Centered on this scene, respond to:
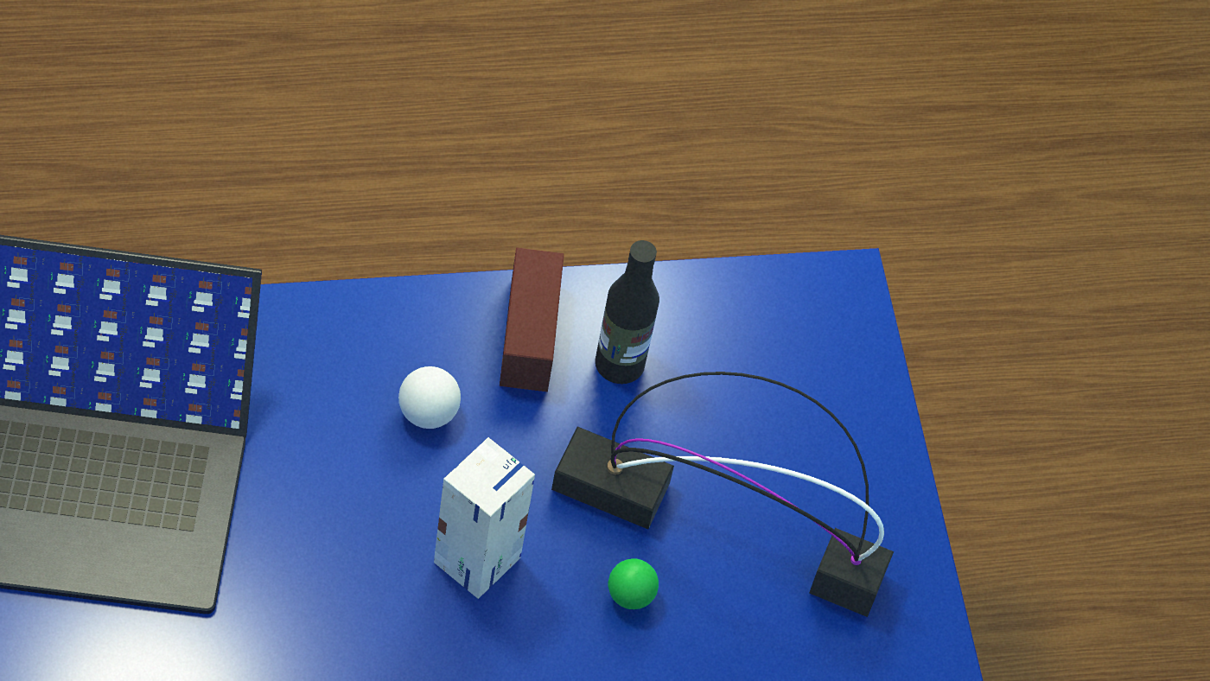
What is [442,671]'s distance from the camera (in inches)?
120.47

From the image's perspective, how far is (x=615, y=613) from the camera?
10.248 feet

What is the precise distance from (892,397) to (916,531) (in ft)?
0.60

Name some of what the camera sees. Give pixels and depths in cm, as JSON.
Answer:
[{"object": "bottle", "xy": [629, 318], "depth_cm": 317.8}, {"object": "ball", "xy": [633, 583], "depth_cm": 308.6}]

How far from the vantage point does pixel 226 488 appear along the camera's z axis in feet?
10.31

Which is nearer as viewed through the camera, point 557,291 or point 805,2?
point 557,291

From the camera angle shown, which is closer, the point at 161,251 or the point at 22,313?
the point at 22,313

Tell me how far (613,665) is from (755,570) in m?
0.21

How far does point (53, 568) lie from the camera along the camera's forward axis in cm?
306.4

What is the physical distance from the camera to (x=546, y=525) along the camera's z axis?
125.05 inches

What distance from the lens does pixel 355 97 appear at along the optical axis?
14.343 feet

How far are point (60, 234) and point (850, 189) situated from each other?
1223 mm

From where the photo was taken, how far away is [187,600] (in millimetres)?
3061

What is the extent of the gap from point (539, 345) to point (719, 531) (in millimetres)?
300

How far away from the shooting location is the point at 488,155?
14.229 ft

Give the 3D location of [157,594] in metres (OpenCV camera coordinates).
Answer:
(-0.492, 0.279, 3.061)

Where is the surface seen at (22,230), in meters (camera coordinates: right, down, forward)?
(-0.873, -0.165, 4.165)

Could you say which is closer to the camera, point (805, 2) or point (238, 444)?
point (238, 444)
